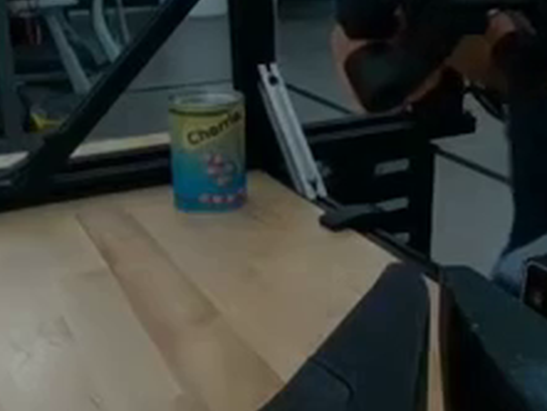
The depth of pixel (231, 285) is 580 mm.
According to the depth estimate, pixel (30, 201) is 754 mm from the camera.
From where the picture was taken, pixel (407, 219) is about 891 mm away.
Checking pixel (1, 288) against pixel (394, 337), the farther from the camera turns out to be pixel (1, 288).
